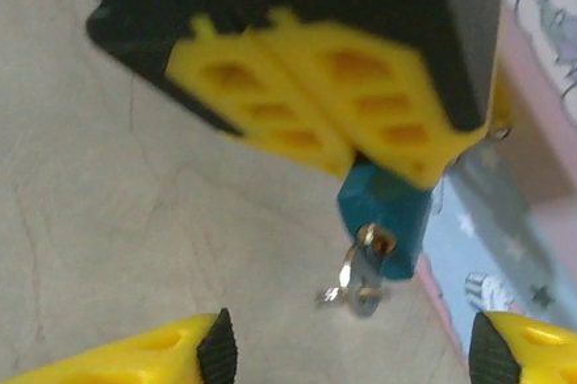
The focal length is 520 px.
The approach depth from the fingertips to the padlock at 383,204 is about 0.7 inches.
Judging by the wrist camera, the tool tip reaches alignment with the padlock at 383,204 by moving up.
